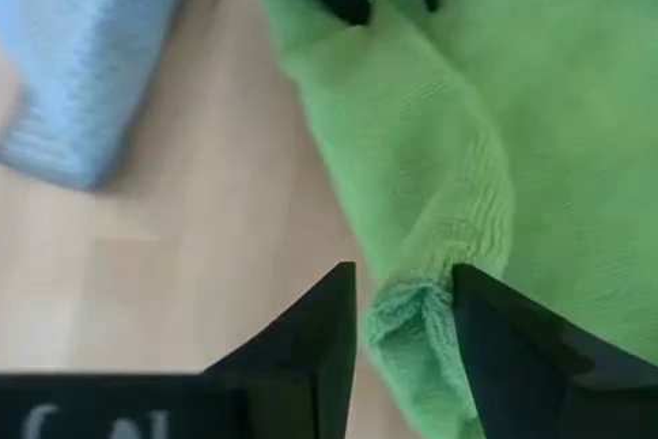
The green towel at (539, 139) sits 9.2 cm from the gripper's fingertips.
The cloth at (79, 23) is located 19.1 cm from the end effector's fingertips.
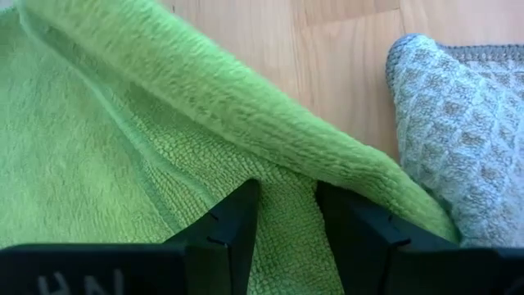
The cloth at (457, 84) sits 7.0 cm from the gripper's fingertips.
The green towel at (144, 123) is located 7.0 cm from the end effector's fingertips.
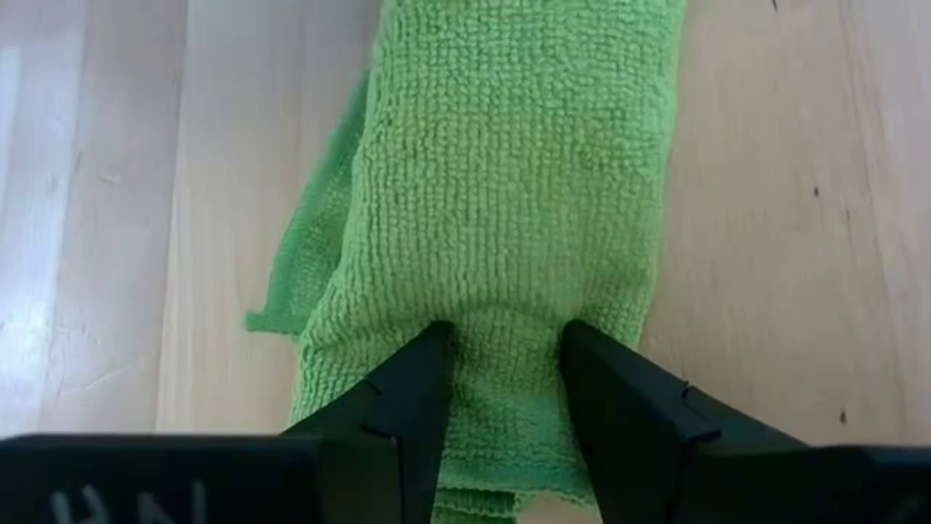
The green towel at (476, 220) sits 3.3 cm from the gripper's fingertips.
